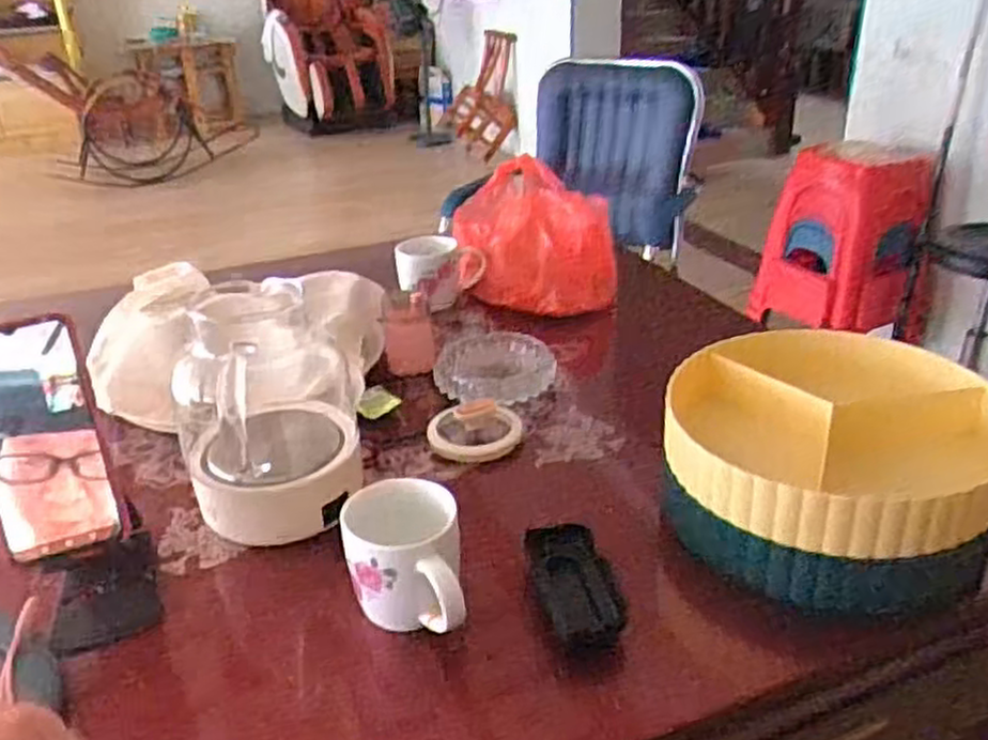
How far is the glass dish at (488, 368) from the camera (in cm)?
89.5
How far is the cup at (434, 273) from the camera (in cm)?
107.8
